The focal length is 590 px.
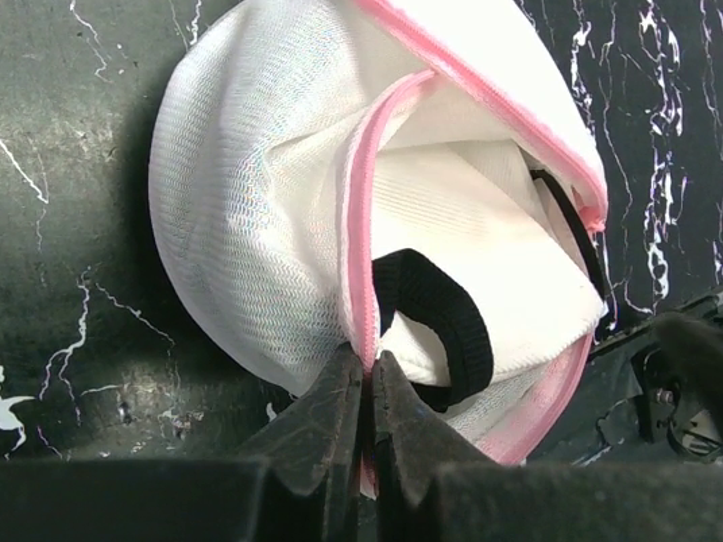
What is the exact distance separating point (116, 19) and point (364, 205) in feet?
0.48

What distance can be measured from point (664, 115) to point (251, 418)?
375mm

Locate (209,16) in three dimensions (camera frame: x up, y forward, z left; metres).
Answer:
(0.102, 0.239, 0.061)

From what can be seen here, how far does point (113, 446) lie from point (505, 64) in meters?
0.19

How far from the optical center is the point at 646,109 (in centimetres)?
41.8

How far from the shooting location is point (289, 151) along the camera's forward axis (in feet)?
0.53

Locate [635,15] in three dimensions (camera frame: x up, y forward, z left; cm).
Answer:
(18.1, 41.1, -19.5)

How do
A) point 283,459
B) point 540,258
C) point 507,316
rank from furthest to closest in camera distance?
point 540,258 > point 507,316 > point 283,459

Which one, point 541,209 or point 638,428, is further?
point 638,428

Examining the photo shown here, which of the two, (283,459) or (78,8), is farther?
(78,8)

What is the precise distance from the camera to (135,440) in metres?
0.22

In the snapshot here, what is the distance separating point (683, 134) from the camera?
0.45 m

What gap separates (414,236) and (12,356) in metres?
0.14

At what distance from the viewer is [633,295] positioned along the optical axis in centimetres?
40.9

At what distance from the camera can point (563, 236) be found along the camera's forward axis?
22.3 centimetres

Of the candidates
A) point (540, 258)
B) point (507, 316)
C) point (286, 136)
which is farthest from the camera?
point (540, 258)

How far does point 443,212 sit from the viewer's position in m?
0.20

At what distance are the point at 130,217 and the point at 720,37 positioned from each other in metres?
0.50

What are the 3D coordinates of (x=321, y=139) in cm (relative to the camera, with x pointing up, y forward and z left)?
(3.7, 16.5, 1.1)

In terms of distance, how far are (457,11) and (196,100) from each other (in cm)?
8.7

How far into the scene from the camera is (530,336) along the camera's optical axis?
0.610ft

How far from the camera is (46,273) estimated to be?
0.675ft

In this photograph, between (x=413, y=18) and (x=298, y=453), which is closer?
(x=298, y=453)
